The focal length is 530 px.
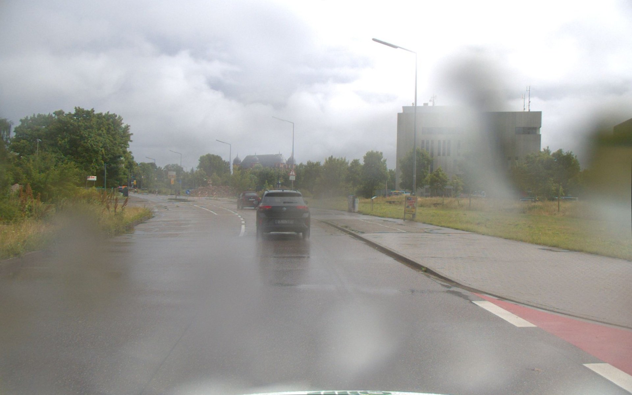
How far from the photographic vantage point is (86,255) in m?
16.3

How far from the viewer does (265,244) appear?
647 inches

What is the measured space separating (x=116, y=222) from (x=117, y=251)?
6.72ft

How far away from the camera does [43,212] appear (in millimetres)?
18195

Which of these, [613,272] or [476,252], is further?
[476,252]

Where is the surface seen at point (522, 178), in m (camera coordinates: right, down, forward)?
(23.56, -1.81, 62.31)

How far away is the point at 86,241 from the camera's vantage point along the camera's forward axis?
52.0ft

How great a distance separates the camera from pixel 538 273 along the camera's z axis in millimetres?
9770

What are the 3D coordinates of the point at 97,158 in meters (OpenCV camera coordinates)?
(-26.59, -4.01, 63.11)

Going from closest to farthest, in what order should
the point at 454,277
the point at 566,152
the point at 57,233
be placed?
1. the point at 454,277
2. the point at 57,233
3. the point at 566,152

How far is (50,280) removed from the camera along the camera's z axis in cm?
2057

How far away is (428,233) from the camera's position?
60.3ft

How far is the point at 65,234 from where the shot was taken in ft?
48.6

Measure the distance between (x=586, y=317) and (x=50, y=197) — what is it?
19770 mm

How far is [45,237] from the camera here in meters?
13.3

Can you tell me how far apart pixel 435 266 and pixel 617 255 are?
471 cm

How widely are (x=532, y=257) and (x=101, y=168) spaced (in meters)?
62.8

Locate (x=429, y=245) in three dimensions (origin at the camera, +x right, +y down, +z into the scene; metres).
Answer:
(2.88, 1.31, 14.19)

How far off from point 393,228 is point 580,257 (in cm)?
933

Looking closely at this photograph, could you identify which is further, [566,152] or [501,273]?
[566,152]

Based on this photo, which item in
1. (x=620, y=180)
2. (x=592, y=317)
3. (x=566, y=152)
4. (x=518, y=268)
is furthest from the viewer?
(x=620, y=180)

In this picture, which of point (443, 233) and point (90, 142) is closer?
point (443, 233)

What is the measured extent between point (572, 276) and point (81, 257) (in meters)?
13.1
